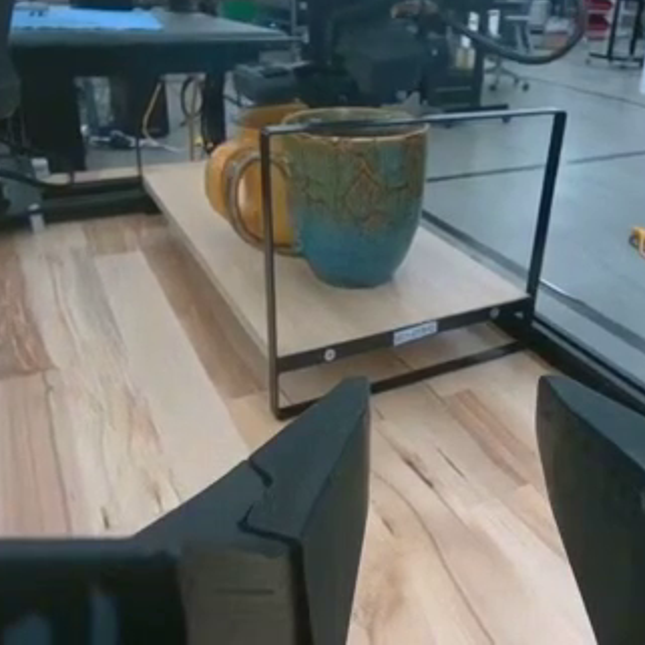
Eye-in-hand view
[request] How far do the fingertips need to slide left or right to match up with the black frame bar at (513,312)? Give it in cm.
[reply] Right: 8.0 cm
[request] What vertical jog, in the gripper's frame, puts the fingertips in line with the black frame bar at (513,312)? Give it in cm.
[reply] Down: 13.5 cm
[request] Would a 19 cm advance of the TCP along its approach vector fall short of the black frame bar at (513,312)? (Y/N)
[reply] Y
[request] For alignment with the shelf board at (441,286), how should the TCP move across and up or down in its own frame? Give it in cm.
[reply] Right: 2.6 cm; down: 11.8 cm
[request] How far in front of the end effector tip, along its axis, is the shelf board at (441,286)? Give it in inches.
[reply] ~14.5 in
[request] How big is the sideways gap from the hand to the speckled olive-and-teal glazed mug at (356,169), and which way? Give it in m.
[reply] Left: 0.034 m
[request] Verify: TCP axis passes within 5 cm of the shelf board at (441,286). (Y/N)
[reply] N
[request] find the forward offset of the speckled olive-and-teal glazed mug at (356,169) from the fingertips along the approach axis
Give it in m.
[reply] ~0.323 m
